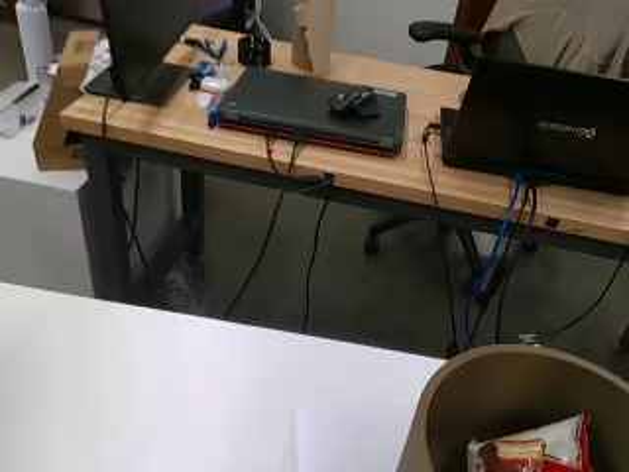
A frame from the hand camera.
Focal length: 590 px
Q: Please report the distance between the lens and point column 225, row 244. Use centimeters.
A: 207.6 cm.
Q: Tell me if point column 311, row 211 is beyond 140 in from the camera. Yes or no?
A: No.
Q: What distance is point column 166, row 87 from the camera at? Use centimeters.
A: 123.6 cm.
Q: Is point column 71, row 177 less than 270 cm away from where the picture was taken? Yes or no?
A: Yes.
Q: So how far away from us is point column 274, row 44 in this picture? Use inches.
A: 58.3 in.
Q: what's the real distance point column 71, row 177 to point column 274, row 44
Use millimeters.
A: 580 mm.
